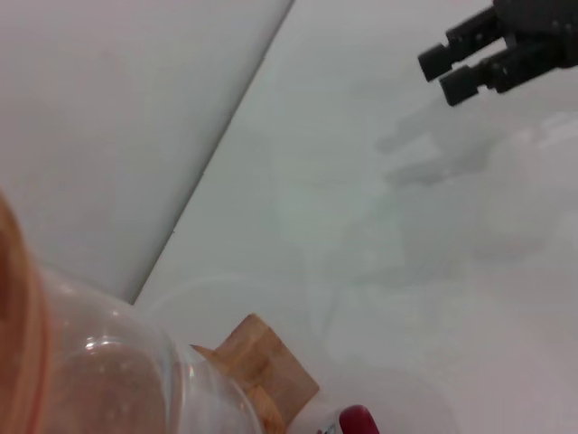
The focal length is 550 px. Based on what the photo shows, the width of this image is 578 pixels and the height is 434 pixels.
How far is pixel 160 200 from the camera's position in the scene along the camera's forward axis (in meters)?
0.484

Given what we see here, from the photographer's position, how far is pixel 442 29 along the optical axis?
0.533 m

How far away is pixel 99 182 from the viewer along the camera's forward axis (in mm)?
418

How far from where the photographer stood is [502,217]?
1.383 feet

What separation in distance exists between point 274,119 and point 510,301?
27.1 centimetres

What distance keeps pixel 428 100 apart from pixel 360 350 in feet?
0.768

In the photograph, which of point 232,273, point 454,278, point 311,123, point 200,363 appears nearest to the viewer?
point 200,363

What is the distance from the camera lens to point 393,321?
0.405 meters

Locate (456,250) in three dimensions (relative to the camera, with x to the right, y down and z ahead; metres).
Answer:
(0.131, 0.024, 0.418)

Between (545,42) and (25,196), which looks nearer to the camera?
(545,42)

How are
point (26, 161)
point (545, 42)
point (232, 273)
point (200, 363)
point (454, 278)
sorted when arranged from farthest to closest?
point (232, 273) → point (454, 278) → point (26, 161) → point (545, 42) → point (200, 363)

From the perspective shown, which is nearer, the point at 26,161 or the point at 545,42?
the point at 545,42

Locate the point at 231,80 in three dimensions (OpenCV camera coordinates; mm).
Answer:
(-50, -137, 545)

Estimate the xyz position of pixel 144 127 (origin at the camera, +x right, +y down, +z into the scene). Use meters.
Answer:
(-0.112, -0.074, 0.447)

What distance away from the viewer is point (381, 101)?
509mm

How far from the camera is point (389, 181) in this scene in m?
0.464

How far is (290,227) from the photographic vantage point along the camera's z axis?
469mm

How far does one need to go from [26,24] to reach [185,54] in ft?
0.513

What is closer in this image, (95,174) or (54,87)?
(54,87)

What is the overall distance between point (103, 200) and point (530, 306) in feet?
1.051

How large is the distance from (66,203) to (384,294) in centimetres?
24.1

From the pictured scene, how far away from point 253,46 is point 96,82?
0.707 feet

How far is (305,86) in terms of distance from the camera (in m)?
0.544
